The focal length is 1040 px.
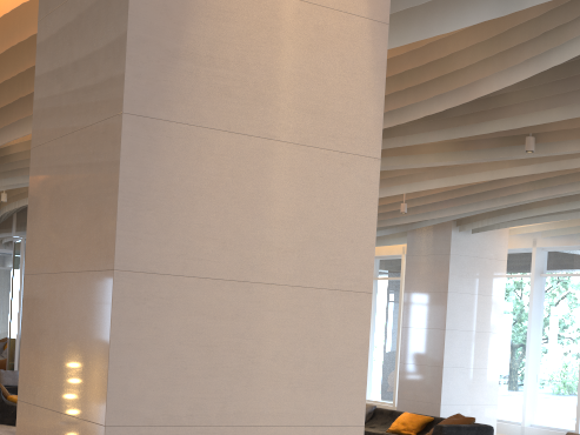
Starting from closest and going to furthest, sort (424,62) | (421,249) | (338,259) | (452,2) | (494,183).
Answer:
(338,259) → (452,2) → (424,62) → (494,183) → (421,249)

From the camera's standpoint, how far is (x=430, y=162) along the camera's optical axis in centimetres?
1083

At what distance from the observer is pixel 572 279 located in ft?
60.0

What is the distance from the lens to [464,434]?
43.6 ft

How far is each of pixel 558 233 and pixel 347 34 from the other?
1414 centimetres

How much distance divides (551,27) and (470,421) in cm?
805

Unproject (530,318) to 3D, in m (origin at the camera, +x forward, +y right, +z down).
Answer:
(18.80, 4.39, 1.82)

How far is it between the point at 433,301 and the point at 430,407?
1.78 metres

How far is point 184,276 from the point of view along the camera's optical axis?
4393mm

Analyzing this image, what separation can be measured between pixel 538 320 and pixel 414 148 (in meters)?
8.93

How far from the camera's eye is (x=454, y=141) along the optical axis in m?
10.6

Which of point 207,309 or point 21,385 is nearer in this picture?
point 207,309

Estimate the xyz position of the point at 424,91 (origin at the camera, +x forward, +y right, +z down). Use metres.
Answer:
(8.47, 1.07, -1.00)

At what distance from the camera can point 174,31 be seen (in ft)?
14.6

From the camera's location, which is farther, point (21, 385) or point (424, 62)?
point (424, 62)

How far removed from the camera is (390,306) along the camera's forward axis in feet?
75.8

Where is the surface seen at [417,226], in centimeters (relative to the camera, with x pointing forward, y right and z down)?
(1715, 208, 14)

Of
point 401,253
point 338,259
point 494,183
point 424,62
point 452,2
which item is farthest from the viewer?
point 401,253

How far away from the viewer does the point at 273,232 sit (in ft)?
15.1

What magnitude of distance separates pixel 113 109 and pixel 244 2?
73cm

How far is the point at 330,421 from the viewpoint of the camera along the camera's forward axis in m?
4.69

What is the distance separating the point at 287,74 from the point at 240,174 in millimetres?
505

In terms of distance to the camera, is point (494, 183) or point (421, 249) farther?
point (421, 249)
